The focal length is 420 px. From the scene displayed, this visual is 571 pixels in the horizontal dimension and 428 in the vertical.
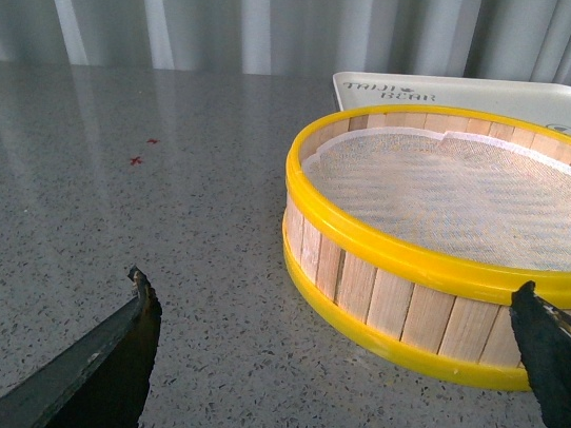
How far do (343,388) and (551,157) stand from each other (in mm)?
246

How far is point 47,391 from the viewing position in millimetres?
67

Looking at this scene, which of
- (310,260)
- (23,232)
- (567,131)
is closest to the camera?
(310,260)

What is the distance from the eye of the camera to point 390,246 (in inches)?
7.23

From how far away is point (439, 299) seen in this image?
180 mm

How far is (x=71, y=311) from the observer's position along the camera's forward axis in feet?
0.764

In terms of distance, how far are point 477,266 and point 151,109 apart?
46.0cm

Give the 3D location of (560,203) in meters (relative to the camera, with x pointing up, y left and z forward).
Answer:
(0.007, -0.197, 0.293)

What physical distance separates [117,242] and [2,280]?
6.8 centimetres

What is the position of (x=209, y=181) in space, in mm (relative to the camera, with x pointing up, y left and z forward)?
(28, 66, 366)

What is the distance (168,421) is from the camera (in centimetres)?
18.0

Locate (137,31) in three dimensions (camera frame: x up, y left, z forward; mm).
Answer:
(296, 240, 684)

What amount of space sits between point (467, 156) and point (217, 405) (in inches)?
11.03

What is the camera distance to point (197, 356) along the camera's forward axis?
0.685ft

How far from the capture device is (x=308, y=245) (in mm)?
228

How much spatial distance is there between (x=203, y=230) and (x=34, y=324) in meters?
0.118

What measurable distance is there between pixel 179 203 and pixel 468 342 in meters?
0.231

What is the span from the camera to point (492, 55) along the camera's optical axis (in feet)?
2.242

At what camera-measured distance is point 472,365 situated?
190mm

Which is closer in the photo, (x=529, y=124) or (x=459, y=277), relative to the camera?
(x=459, y=277)

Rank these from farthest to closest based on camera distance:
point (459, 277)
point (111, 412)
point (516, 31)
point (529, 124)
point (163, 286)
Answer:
point (516, 31)
point (529, 124)
point (163, 286)
point (459, 277)
point (111, 412)

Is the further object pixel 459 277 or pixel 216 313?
pixel 216 313

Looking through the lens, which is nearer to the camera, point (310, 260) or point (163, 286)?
point (310, 260)
